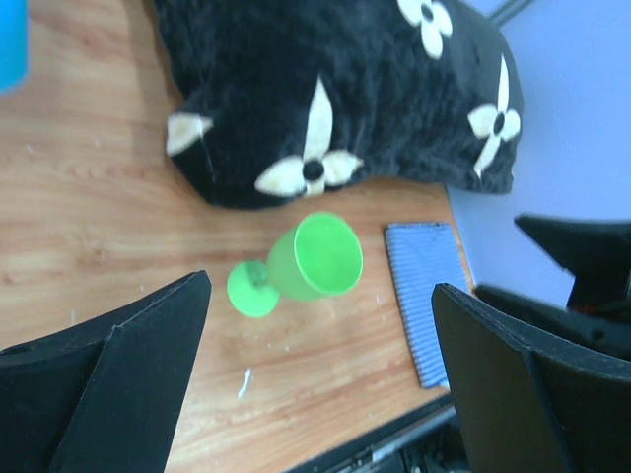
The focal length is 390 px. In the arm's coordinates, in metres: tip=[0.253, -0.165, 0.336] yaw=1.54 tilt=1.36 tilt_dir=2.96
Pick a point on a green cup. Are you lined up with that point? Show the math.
Green cup: pixel (314, 263)
Spot straight below the gripper: (137, 365)
Error right in the picture ≈ 0.138 m
Error up in the picture ≈ 0.113 m
Picture right, in the arm's axes = (cos(yaw), sin(yaw)) = (cos(1.54), sin(1.54)) = (0.031, 1.000)
Picture up, in the arm's axes = (-sin(yaw), cos(yaw)) = (-1.000, 0.031)
Move = error right × picture right + error up × picture up = 0.138 × (0.031, 1.000) + 0.113 × (-1.000, 0.031) = (-0.109, 0.142) m
Goal = tip + move = (0.253, -0.165) + (-0.109, 0.142) = (0.144, -0.023) m
Length of the move = √((-0.109)² + 0.142²) = 0.179 m
Lined up (within 0.02 m)? 0.179 ≥ 0.02, so no
